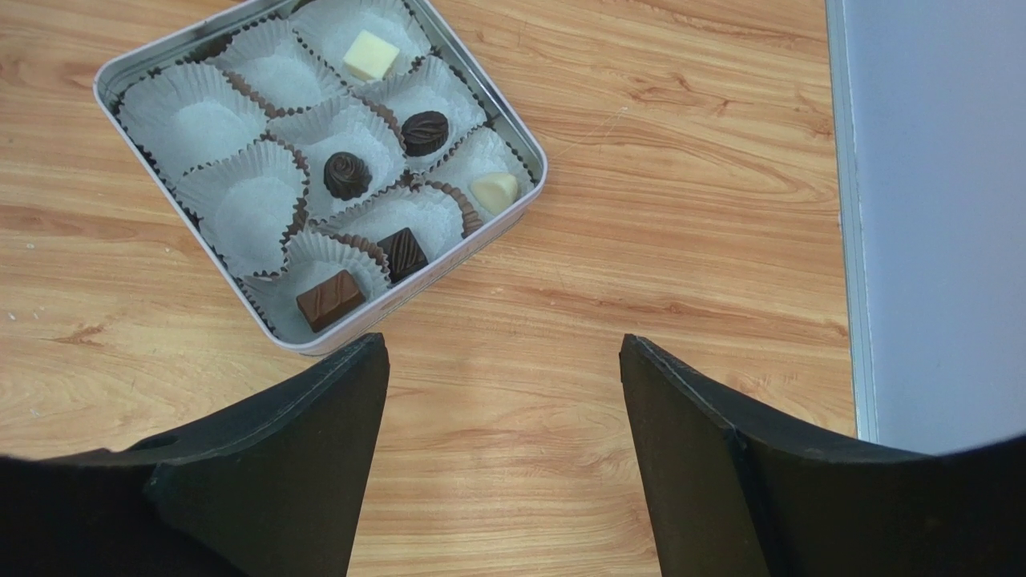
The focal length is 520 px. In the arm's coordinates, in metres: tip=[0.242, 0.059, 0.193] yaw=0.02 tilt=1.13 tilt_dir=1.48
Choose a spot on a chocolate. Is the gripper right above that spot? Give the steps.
Chocolate: pixel (333, 297)
Where the gripper would land: (445, 381)
Offset right in the image: about -0.067 m
Offset up in the image: about 0.045 m
Image right, in the arm's axes = (cos(yaw), sin(yaw)) = (cos(0.02), sin(0.02)) = (1.000, 0.020)
Image up, in the arm's axes = (-sin(yaw), cos(yaw)) = (-0.020, 1.000)
Move = offset right * image right + offset up * image up = -0.067 * (1.000, 0.020) + 0.045 * (-0.020, 1.000) = (-0.068, 0.044) m
Goal = tip + move = (0.242, 0.059) + (-0.068, 0.044) = (0.174, 0.103) m
Length of the move = sqrt((-0.068)^2 + 0.044^2) = 0.081 m
Lined up (within 0.02 m)? 0.081 >= 0.02, so no
